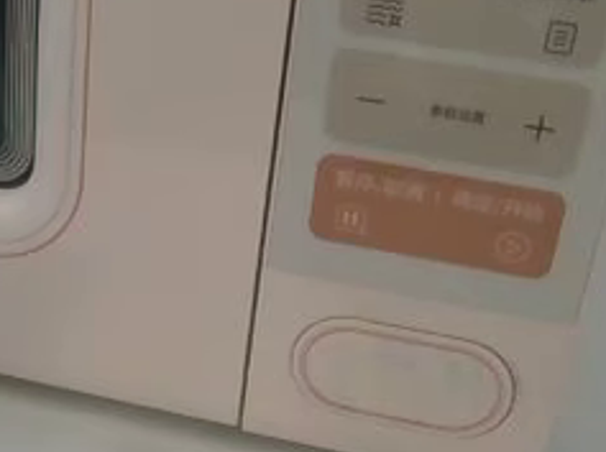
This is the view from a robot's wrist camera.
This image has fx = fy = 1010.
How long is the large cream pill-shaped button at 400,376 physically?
It's 6 centimeters long.
